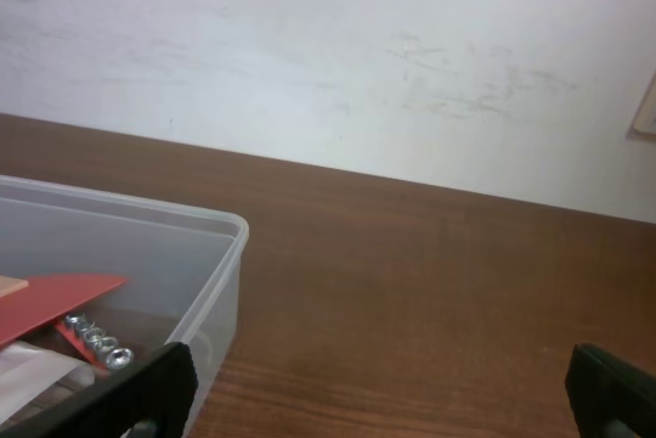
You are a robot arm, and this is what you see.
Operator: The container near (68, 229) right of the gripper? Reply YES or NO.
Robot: NO
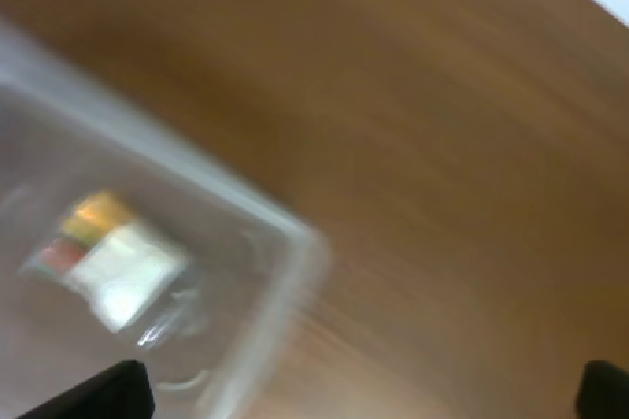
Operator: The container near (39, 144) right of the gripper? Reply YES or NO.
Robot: NO
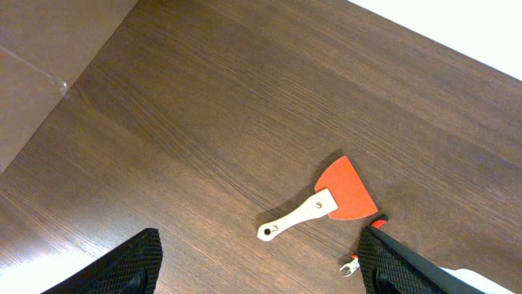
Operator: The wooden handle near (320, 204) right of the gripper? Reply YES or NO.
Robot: YES
